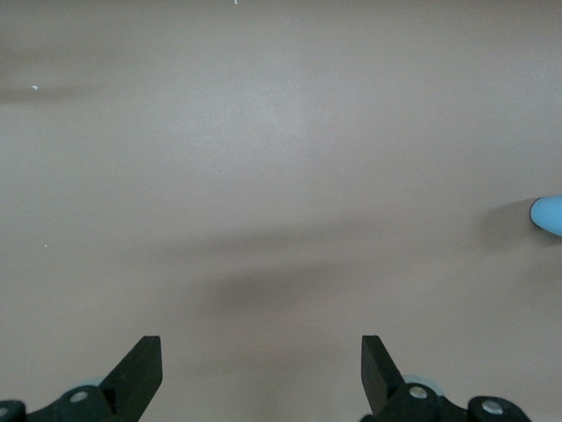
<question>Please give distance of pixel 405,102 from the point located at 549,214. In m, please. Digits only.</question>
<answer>0.307</answer>
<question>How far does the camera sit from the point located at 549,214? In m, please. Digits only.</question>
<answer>0.565</answer>
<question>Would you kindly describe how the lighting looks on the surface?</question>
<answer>Dim and soft, with blurry shadows</answer>
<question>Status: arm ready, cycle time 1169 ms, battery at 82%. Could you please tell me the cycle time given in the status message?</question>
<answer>The cycle time is 1169 ms.</answer>
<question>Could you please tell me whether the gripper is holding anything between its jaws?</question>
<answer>No, there is nothing between the jaws.</answer>
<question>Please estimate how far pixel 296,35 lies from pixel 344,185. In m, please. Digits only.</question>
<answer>0.247</answer>
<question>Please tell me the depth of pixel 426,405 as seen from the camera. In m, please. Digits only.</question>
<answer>0.099</answer>
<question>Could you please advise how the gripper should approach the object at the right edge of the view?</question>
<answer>Move right first, then grasp gently</answer>
